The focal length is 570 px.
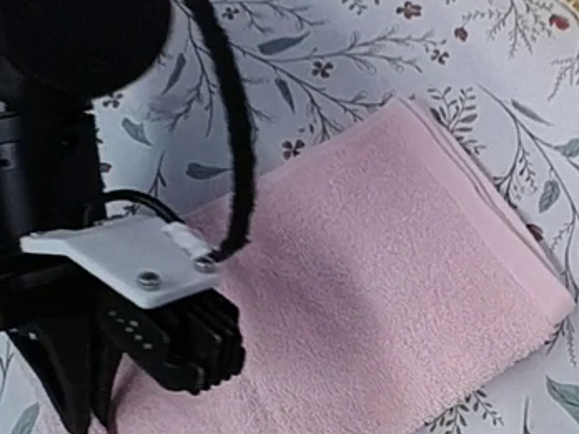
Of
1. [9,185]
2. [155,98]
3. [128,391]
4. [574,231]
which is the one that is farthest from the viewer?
[155,98]

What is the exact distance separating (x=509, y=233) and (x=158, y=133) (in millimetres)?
215

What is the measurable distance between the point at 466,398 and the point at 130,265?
171 mm

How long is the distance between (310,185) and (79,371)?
15.7 cm

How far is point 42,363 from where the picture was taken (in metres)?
0.25

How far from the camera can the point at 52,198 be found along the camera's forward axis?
0.725 ft

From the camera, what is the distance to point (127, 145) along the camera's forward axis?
1.142 ft

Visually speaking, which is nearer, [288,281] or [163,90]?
[288,281]

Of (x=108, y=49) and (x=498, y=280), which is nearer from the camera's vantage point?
(x=108, y=49)

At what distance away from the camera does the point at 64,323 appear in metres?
0.22

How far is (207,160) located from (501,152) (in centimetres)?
17.2

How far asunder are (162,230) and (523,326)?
0.18m

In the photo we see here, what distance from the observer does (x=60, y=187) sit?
0.731 feet

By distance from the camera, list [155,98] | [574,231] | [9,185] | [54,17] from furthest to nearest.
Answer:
1. [155,98]
2. [574,231]
3. [9,185]
4. [54,17]

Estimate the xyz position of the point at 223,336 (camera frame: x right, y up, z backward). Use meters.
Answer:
(-0.021, -0.039, -0.182)

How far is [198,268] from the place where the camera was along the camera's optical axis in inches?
7.76

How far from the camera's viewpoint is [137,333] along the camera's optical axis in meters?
0.18

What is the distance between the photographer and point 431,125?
1.056 ft

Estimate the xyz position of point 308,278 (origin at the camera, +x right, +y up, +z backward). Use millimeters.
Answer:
(10, -31, -289)

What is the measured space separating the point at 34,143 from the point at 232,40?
194mm

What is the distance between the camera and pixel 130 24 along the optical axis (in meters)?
0.17

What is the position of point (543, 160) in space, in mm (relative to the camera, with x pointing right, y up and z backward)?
(146, 35, -306)

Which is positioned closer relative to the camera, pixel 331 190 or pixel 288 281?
pixel 288 281
